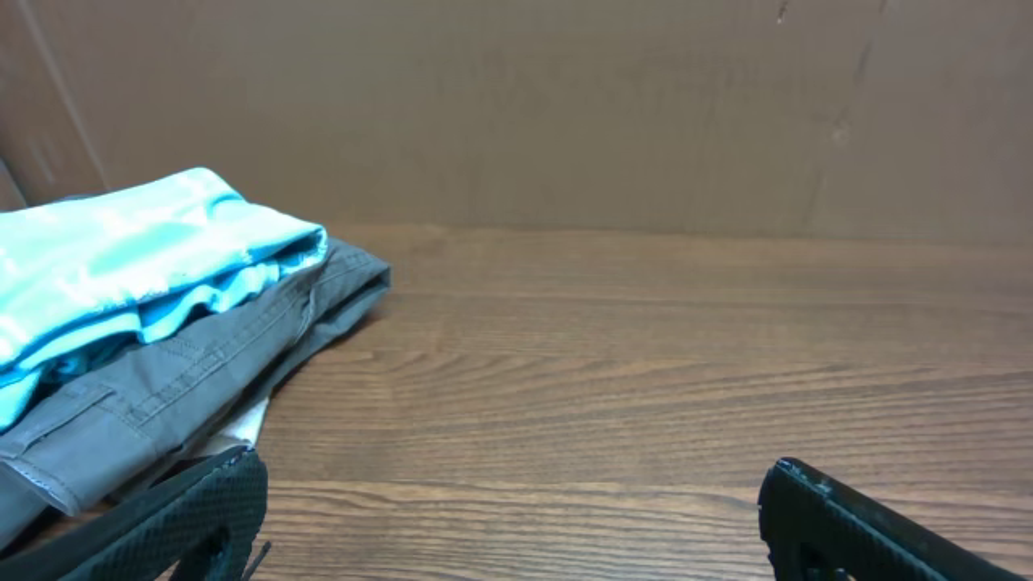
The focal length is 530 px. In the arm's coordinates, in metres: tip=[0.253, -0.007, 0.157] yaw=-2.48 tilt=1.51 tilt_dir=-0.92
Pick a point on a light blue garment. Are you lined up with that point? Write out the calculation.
Light blue garment: at (131, 260)
Going straight down, the gripper lands: below the image
Offset right in the image ≈ -0.228 m
Offset up in the image ≈ 0.215 m
Image right, in the arm's axes = (cos(yaw), sin(yaw)) = (cos(-2.48), sin(-2.48)) = (-0.789, -0.614)
Image up, in the arm's axes = (-sin(yaw), cos(yaw)) = (0.614, -0.789)
Move = offset right · image right + offset up · image up = -0.228 · (-0.789, -0.614) + 0.215 · (0.614, -0.789) = (0.312, -0.030) m
New position = tip + move = (0.253, -0.007) + (0.312, -0.030) = (0.565, -0.037) m
Length of the move = √(0.312² + (-0.030)²) = 0.313 m
Lined up (within 0.02 m)? 0.313 ≥ 0.02, so no
